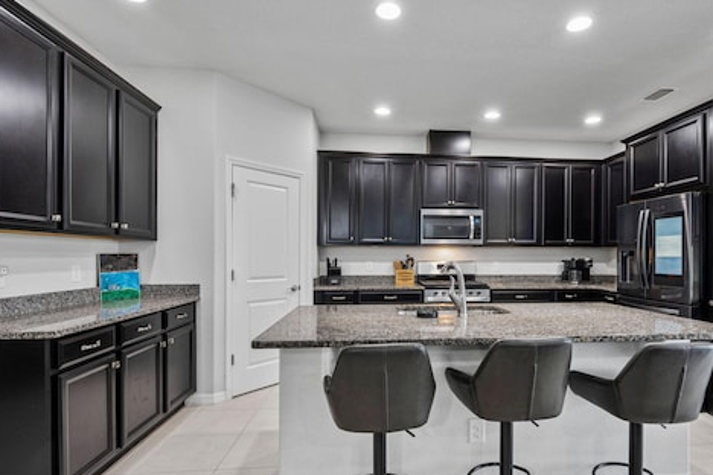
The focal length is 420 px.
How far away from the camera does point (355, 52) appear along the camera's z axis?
3264 mm

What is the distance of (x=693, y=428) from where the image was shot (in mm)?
2747

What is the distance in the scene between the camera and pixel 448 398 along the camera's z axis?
2.04 meters

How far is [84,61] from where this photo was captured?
112 inches

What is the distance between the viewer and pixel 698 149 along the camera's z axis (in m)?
3.10

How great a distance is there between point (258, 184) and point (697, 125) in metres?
3.72

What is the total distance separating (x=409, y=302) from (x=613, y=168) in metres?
2.96

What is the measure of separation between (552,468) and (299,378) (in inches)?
54.8

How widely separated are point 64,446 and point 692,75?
4.97m

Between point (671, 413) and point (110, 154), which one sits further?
point (110, 154)

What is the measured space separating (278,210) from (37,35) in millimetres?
2107

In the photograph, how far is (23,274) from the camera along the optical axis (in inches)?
108

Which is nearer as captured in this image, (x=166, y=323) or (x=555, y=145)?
(x=166, y=323)

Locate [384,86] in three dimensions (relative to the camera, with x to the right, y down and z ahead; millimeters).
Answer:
(271, -1334, 3836)

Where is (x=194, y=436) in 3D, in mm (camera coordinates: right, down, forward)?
(-1113, 1394, 3024)

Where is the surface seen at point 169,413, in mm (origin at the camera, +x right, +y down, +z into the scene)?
(-1373, 1324, 3272)

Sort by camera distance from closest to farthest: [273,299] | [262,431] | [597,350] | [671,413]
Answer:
[671,413] → [597,350] → [262,431] → [273,299]

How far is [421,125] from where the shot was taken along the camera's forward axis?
193 inches

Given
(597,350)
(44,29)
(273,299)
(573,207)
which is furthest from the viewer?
(573,207)

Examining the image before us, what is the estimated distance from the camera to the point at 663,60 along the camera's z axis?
10.2 feet

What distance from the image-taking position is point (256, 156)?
404 centimetres

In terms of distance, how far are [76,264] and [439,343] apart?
9.02 feet
